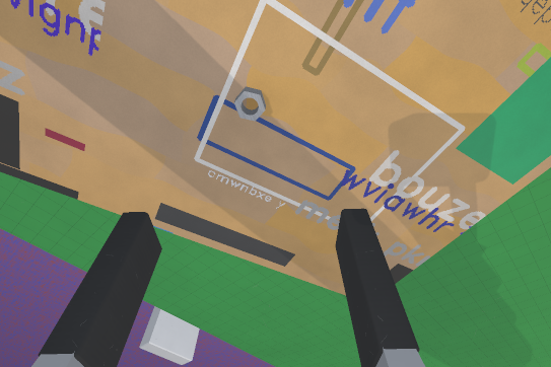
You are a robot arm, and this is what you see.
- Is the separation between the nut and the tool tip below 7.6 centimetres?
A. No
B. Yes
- A
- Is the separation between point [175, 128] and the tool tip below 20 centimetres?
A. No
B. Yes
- B
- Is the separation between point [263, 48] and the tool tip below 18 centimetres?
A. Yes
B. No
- A
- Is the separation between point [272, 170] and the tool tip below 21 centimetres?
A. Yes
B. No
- A
